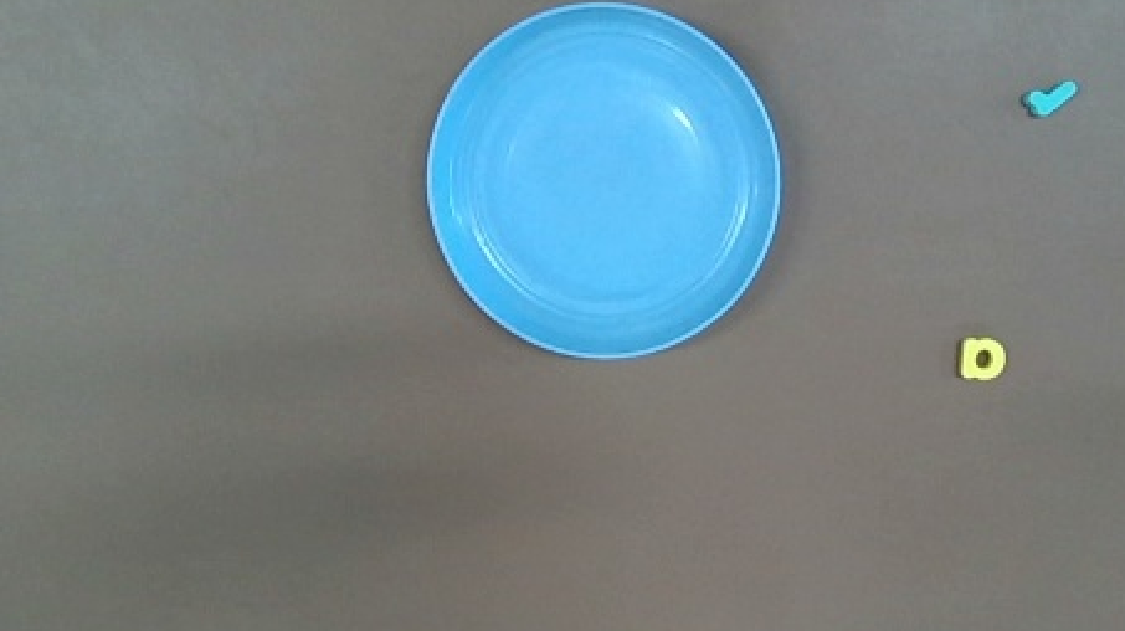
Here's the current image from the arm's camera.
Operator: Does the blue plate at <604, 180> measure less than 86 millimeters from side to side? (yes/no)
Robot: No
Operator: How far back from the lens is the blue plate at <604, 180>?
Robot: 55.5 centimeters
